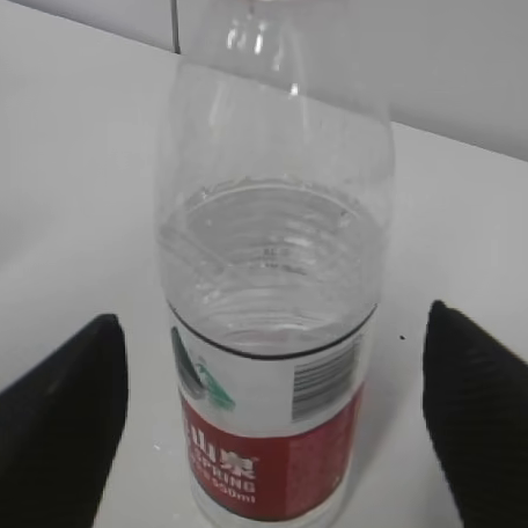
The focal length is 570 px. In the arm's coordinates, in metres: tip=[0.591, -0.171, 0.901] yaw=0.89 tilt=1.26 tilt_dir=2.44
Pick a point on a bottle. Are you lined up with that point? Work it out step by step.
Bottle: at (270, 320)
Going straight down, the gripper lands at: (256, 509)
Error right in the picture ≈ 0.000 m
Error up in the picture ≈ 0.013 m
Picture right, in the arm's axes = (cos(yaw), sin(yaw)) = (cos(0.89), sin(0.89)) = (0.629, 0.777)
Picture up, in the arm's axes = (-sin(yaw), cos(yaw)) = (-0.777, 0.629)
Move = error right × picture right + error up × picture up = 0.000 × (0.629, 0.777) + 0.013 × (-0.777, 0.629) = (-0.010, 0.008) m
New position = tip + move = (0.591, -0.171) + (-0.010, 0.008) = (0.581, -0.163) m
Length of the move = √((-0.010)² + 0.008²) = 0.013 m
Lined up (within 0.02 m)? 0.013 < 0.02, so yes
